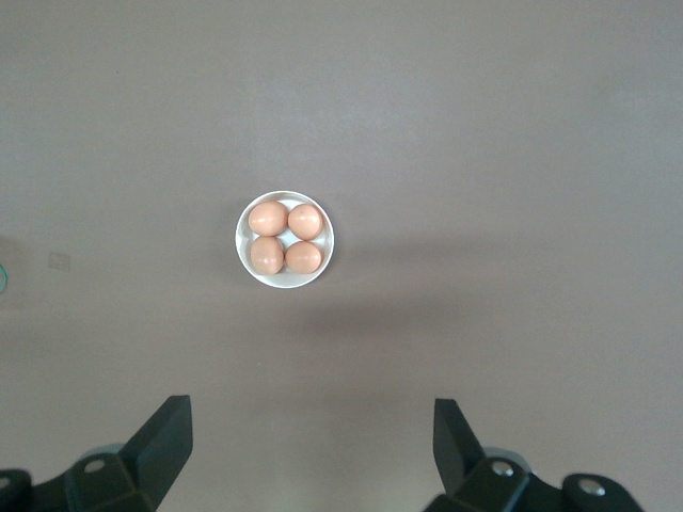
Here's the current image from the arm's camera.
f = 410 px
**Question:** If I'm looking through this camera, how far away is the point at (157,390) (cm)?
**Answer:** 59.0 centimeters

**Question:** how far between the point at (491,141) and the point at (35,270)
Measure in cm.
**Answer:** 63.1 centimeters

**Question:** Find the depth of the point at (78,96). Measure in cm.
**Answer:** 51.5 centimeters

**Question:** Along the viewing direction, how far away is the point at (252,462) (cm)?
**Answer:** 61.2 centimeters

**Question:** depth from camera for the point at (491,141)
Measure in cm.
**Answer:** 52.2 centimeters

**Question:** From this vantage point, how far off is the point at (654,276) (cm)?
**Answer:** 55.4 centimeters

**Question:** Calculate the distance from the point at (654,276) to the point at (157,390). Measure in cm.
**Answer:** 71.0 centimeters

